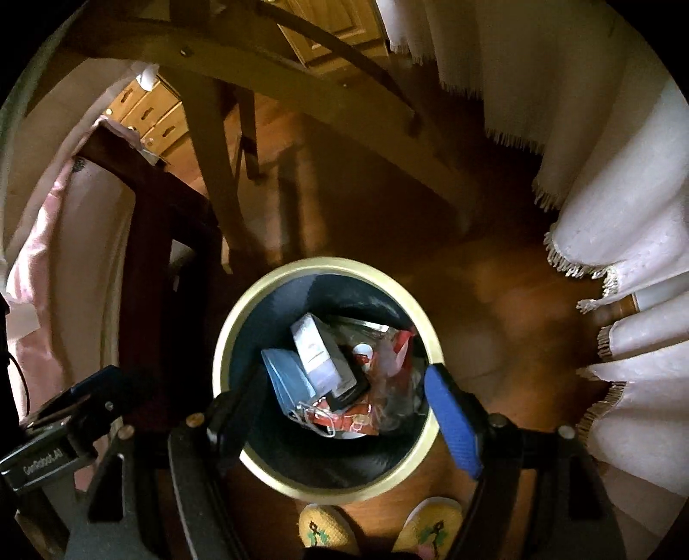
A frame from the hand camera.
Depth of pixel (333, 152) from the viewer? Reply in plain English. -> Around 61.0 centimetres.
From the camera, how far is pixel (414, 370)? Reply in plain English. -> 32.0 centimetres from the camera.
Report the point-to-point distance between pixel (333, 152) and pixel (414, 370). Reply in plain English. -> I'd say 56.2 centimetres.
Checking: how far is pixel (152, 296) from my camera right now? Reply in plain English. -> Pixel (152, 296) sits about 45.1 centimetres away.
